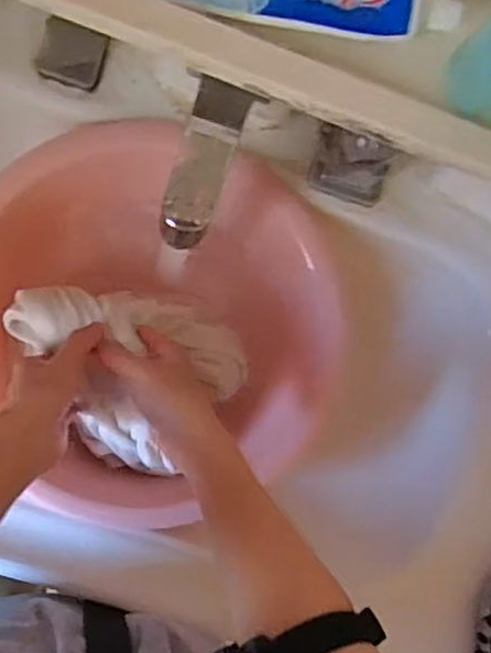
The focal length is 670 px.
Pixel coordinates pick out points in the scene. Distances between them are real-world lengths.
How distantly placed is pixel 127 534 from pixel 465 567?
306mm

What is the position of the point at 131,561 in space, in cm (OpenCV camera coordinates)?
(-9.8, 20.3, 55.3)

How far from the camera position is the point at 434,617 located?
592 mm

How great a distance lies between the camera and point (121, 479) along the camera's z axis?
58.6 centimetres

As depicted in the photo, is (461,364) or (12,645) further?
(461,364)

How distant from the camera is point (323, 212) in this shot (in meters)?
0.583

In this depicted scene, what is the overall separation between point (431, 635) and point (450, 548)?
0.265 feet

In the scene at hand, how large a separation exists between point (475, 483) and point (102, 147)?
44.9 cm

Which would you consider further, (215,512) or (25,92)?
(25,92)

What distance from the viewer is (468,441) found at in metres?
0.626

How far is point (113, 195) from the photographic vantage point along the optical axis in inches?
24.14

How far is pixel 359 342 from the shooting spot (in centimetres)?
62.2

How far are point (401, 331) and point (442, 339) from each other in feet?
0.115

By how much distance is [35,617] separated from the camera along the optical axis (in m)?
0.461

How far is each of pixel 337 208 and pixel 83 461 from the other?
1.007 feet

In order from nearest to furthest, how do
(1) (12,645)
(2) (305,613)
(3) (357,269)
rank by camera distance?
1. (2) (305,613)
2. (1) (12,645)
3. (3) (357,269)

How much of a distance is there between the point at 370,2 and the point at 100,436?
371 mm

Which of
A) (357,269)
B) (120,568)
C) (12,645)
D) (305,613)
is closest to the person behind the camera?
(305,613)

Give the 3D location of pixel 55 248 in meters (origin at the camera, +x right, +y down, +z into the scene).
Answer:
(-0.172, -0.068, 0.609)

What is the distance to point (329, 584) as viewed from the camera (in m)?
0.394

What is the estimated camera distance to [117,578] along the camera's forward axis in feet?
1.786

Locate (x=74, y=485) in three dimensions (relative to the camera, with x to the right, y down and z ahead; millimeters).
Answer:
(-151, 141, 570)

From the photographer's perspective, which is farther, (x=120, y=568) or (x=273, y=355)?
(x=273, y=355)
